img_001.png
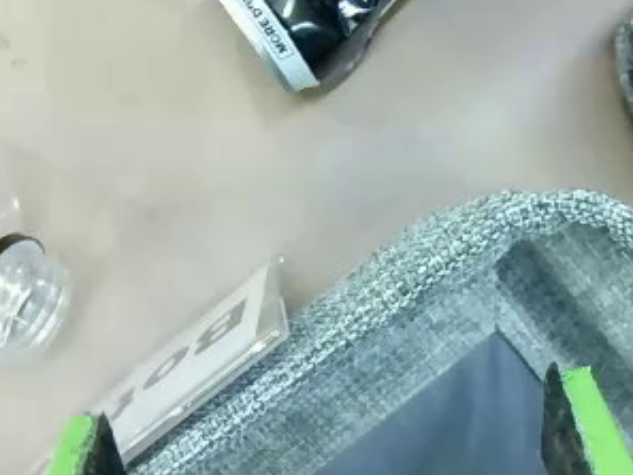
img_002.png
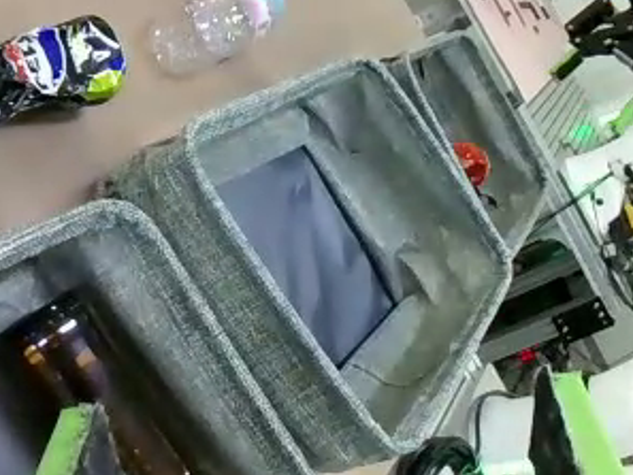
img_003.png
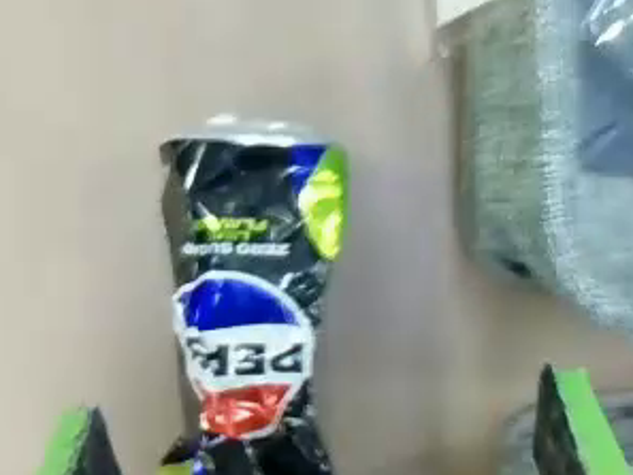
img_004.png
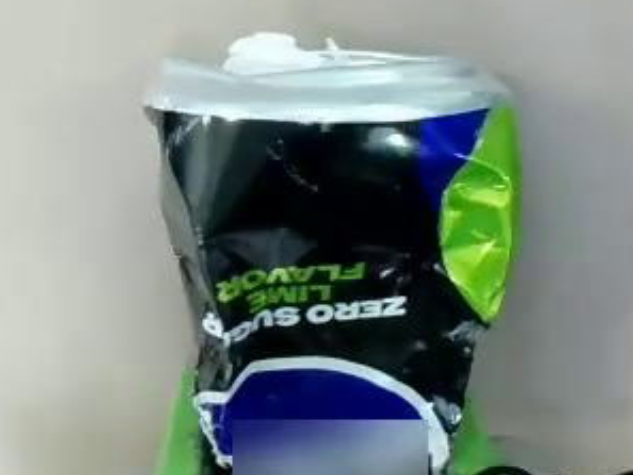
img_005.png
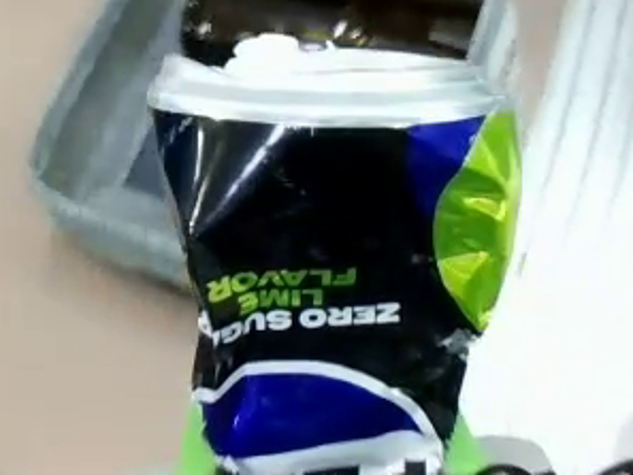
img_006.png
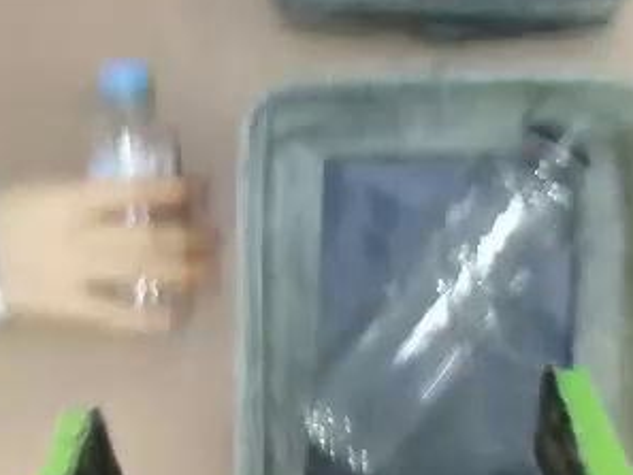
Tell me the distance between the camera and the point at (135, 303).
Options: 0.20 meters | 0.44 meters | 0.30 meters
0.44 meters
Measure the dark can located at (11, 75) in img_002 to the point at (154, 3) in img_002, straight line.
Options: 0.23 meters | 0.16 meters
0.23 meters
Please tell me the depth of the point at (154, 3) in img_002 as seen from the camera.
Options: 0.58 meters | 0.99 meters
0.58 meters
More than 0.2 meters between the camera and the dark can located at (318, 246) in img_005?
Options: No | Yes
No
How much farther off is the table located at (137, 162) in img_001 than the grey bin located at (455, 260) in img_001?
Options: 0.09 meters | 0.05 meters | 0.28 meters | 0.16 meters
0.09 meters
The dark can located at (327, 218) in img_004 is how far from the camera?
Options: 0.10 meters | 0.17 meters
0.10 meters
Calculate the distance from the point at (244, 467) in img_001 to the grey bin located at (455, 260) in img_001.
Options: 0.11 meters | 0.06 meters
0.11 meters
